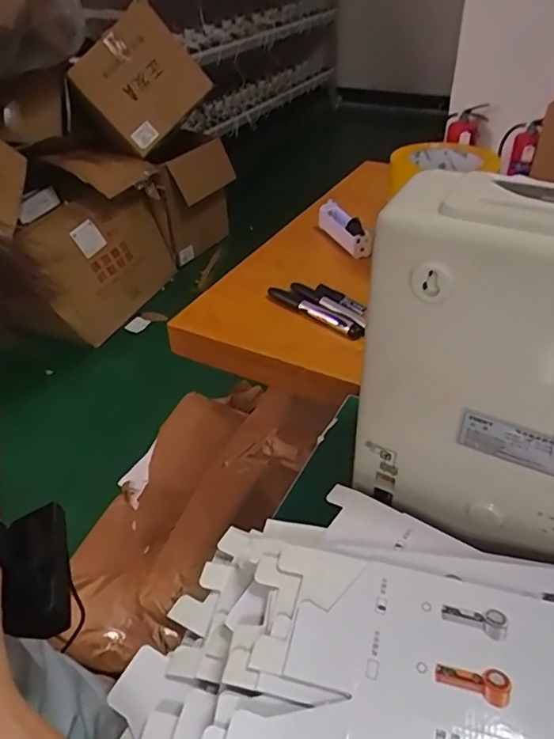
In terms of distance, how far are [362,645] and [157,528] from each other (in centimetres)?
88.8

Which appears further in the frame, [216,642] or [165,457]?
[165,457]

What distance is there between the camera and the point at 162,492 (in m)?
1.180

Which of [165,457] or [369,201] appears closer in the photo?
[369,201]

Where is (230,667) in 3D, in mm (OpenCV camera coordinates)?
(-22, 145, 269)

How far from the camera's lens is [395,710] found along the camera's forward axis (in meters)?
0.246

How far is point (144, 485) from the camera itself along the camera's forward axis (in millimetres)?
1232

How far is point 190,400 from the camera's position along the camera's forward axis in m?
1.382

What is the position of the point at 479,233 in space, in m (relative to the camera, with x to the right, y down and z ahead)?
(0.093, -0.063, 0.255)

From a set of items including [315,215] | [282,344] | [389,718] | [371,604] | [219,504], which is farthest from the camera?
[219,504]

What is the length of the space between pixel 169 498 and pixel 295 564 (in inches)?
35.53

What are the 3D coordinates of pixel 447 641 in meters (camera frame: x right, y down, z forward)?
(0.082, 0.130, 0.265)

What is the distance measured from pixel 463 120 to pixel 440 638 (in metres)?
2.533

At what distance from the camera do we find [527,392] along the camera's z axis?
0.329 metres

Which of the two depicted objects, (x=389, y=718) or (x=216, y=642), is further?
(x=216, y=642)

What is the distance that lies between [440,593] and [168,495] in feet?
3.117

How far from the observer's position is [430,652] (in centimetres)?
26.2

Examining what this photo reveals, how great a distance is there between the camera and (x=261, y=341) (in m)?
0.584

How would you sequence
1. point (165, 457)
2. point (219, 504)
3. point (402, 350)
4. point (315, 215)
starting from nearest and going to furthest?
point (402, 350) → point (315, 215) → point (219, 504) → point (165, 457)

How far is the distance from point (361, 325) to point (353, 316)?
0.062 feet

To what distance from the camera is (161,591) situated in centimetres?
81.7

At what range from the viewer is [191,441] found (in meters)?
1.270

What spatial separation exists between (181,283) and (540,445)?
198.0cm
